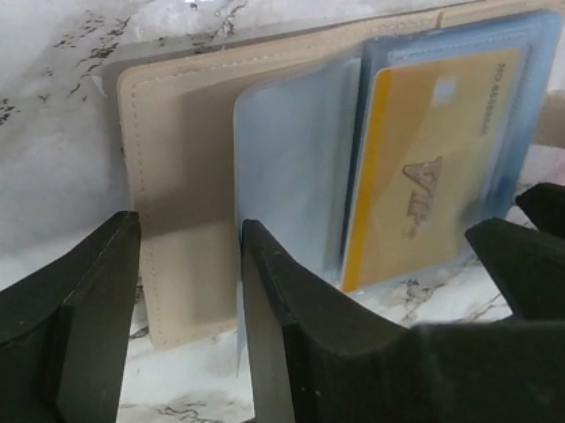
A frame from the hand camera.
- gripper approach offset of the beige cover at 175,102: 2cm
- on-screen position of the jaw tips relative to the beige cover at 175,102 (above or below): below
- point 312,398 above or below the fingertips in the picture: below
